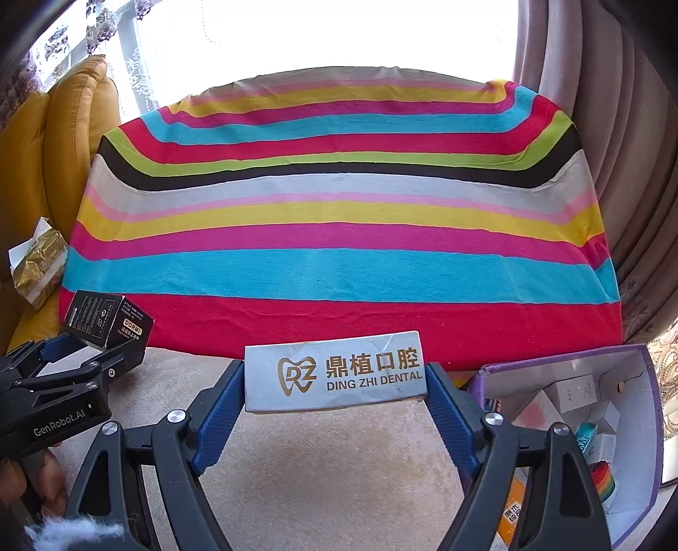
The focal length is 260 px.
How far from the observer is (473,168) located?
36.3 cm

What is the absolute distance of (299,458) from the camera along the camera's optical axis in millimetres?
110

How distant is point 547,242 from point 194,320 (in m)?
0.43

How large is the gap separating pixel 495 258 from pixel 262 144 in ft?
1.53

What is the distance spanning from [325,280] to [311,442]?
149 millimetres

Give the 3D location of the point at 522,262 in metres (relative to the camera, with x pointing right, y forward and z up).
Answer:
(0.212, 0.238, 0.035)

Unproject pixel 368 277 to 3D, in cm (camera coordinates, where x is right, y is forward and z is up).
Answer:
(3.2, 23.7, 1.5)

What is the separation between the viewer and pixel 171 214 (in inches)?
13.45

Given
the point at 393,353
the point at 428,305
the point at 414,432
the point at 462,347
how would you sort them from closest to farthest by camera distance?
the point at 393,353
the point at 414,432
the point at 462,347
the point at 428,305

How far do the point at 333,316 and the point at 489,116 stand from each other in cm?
54.1

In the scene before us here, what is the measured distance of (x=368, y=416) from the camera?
14.0cm

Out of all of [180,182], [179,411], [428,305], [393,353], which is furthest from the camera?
[180,182]

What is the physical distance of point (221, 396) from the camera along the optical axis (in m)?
0.08

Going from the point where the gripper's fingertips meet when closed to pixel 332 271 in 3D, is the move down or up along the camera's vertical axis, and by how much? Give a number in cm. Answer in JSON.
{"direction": "up", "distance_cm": 5.7}

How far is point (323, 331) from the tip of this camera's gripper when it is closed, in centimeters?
7.9

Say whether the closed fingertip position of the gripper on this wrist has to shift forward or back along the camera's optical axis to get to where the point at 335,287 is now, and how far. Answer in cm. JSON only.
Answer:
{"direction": "forward", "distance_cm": 10.4}

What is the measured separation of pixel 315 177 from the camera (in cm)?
36.1

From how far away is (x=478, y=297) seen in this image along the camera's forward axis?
216mm

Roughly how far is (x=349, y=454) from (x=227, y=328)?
149 millimetres

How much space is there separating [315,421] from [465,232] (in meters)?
0.26

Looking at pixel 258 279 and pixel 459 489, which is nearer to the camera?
pixel 459 489

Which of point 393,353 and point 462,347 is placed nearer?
point 393,353

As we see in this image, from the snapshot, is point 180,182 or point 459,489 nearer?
point 459,489

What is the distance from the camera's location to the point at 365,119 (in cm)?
44.4

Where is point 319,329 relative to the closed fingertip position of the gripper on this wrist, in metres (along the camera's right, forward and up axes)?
(-0.013, 0.079, 0.008)

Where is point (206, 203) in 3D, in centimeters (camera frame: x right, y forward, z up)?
(-19.3, 34.5, 13.6)

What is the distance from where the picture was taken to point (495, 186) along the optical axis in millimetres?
336
